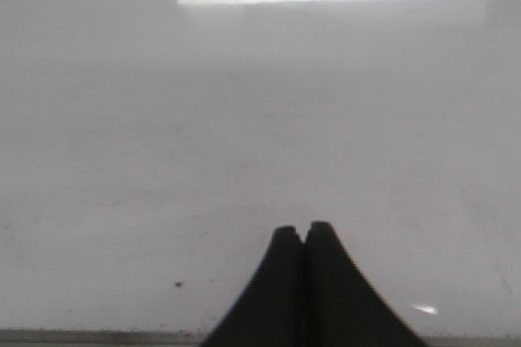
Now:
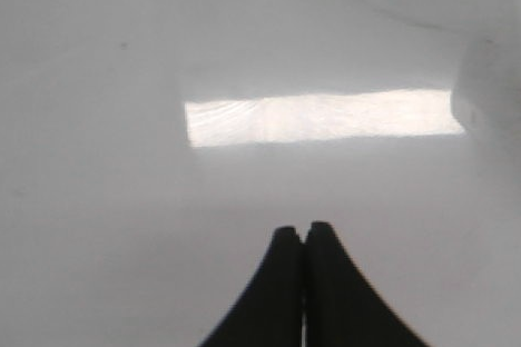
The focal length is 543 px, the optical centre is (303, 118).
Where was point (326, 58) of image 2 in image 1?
out of view
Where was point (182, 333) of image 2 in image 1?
[158, 133]
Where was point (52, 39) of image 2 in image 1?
out of view
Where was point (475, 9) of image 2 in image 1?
out of view
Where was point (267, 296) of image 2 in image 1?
on the gripper
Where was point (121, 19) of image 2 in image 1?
out of view
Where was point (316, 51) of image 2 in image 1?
out of view
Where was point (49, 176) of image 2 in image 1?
out of view
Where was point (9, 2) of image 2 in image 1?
out of view
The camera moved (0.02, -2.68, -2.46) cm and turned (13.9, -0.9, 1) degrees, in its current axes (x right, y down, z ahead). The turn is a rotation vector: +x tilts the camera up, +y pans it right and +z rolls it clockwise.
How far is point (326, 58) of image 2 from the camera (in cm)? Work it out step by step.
Match in image 1: out of view, so can't triangulate
Depth ≈ 22.1 cm
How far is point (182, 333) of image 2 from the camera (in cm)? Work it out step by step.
Match in image 1: (158, 133)
Lens distortion: small
Without the rotation = (158, 133) rotated by (-13.9, 0.9, -1) degrees = (163, 271)
Parallax in y = 271 − 333 = -62 px
Pixels from centre = 271 − 118 = 153 px
Depth = (focal length × move down − pixels from centre × move ahead) / parallax = (543 × (-2.68) − 153 × (-2.46)) / (-62) = (-1455.24 − (-376.38)) / (-62) = -1078.86 / (-62) = 17.4 cm
